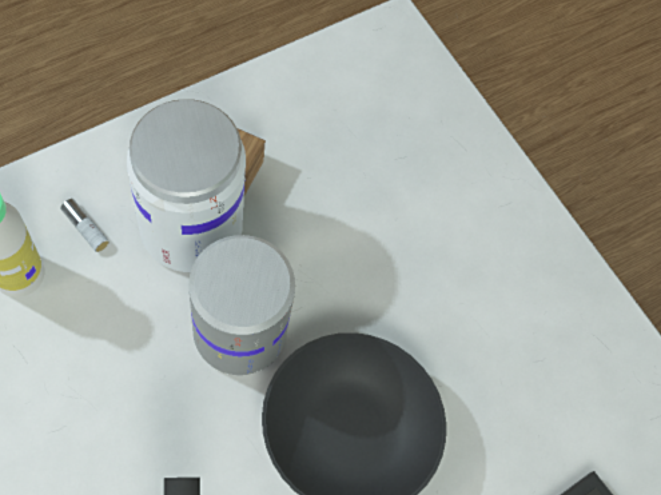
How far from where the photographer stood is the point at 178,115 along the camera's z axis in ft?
2.07

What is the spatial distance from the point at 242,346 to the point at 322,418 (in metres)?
0.10

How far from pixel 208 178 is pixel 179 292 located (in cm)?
14.3

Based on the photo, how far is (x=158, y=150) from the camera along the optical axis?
0.62 meters

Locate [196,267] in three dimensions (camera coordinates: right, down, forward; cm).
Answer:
(-9.2, 1.4, 61.6)

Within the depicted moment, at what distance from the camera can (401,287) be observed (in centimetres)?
74.7

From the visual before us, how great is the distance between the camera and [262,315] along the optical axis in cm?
60.7

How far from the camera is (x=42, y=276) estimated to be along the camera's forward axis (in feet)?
2.33

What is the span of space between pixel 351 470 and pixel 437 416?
0.07 m

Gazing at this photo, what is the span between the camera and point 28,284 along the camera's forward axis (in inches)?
27.29

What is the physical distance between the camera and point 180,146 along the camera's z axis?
622 millimetres

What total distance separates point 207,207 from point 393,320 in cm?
19.5

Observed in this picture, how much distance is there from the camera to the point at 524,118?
1.63m

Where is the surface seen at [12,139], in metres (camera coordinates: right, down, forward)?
(-0.545, -0.186, 1.500)

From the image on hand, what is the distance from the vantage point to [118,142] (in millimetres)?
773

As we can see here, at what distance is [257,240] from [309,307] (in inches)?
4.72

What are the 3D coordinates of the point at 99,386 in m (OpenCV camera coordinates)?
(-0.179, 0.108, 0.684)
